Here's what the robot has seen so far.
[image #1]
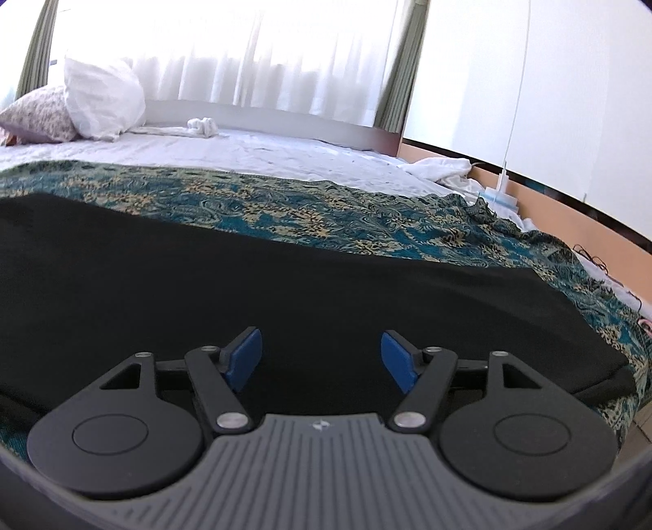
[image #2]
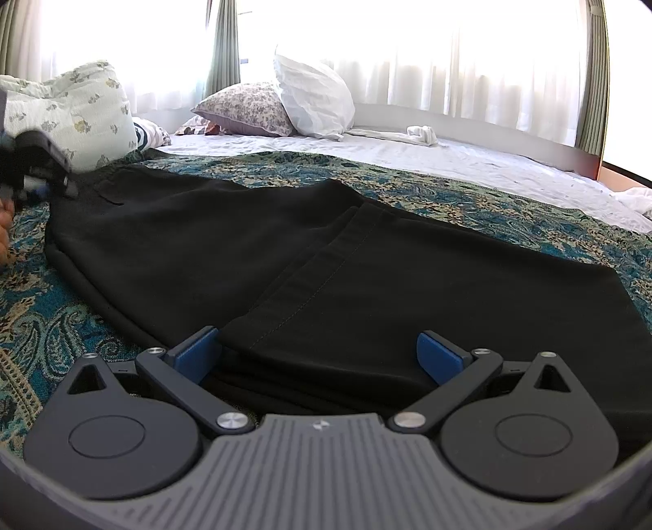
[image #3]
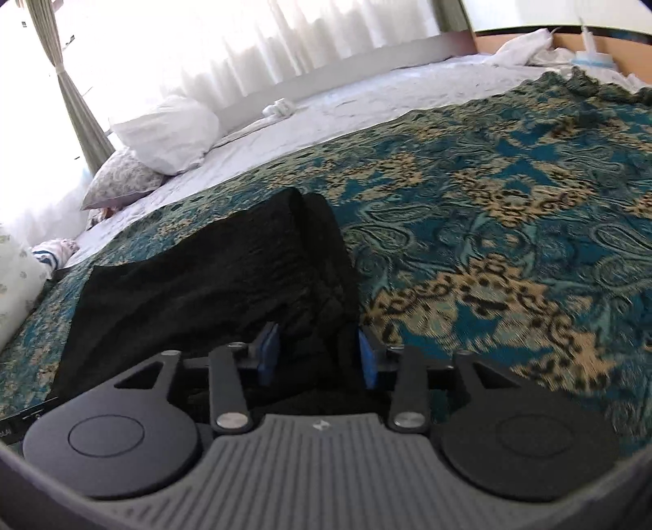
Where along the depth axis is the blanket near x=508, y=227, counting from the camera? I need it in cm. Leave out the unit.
18

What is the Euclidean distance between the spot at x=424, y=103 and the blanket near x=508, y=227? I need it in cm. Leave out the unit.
47

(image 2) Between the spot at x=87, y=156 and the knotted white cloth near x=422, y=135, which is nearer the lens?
spot at x=87, y=156

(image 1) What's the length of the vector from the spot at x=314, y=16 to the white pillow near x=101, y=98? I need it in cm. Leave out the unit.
122

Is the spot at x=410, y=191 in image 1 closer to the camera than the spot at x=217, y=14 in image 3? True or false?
true

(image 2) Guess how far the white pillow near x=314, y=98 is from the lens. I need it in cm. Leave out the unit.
99

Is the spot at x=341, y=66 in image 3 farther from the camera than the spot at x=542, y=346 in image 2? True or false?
true

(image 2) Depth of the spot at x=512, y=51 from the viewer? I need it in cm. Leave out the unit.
112

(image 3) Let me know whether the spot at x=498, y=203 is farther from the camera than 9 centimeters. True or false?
true

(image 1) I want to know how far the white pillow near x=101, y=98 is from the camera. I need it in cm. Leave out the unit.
75

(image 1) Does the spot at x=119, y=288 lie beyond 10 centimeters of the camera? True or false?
true

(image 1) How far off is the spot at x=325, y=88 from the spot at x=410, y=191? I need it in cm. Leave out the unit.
116

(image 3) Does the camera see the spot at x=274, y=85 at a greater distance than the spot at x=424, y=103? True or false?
true

